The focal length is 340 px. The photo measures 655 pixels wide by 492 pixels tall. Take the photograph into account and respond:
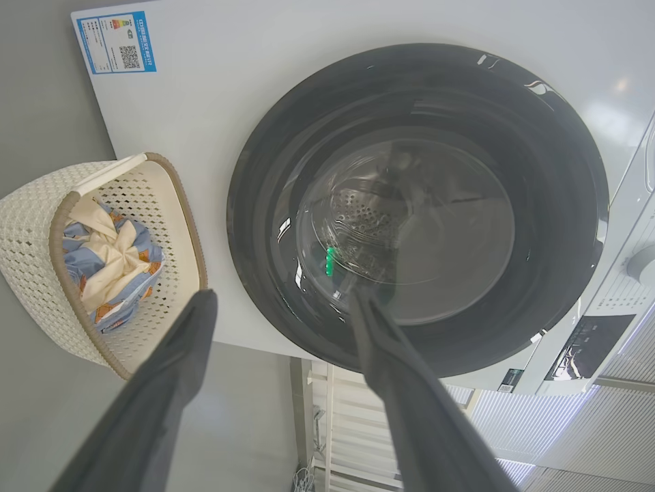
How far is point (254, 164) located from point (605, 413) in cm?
218.2

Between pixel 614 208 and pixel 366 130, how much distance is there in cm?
30.3

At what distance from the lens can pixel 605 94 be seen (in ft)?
1.140

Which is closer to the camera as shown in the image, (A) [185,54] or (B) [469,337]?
(A) [185,54]

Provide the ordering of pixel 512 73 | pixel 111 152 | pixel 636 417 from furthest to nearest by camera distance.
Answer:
pixel 636 417
pixel 111 152
pixel 512 73

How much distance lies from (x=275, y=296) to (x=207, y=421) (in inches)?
24.29

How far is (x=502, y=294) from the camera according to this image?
1.572ft

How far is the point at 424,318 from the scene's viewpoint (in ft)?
1.732

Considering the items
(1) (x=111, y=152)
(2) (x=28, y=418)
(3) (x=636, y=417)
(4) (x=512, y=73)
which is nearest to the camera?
(4) (x=512, y=73)

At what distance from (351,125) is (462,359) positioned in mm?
372

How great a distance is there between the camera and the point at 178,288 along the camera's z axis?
1.790 ft

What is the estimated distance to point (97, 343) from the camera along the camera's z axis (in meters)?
0.346

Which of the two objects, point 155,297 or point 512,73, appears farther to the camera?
point 155,297

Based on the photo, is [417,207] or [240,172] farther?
[417,207]

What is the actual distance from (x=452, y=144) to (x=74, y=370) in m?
0.596

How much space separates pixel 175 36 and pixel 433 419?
44.8cm

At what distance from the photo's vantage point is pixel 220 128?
417mm

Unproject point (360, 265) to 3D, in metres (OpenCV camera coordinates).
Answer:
(0.053, 0.032, 0.564)

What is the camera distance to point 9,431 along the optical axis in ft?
1.173

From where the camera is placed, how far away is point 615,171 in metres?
0.390

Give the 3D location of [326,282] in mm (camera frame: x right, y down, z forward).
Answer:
(-3, 60, 553)

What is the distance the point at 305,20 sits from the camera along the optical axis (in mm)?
338

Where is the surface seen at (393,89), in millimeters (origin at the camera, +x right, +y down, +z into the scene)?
(67, -159, 347)
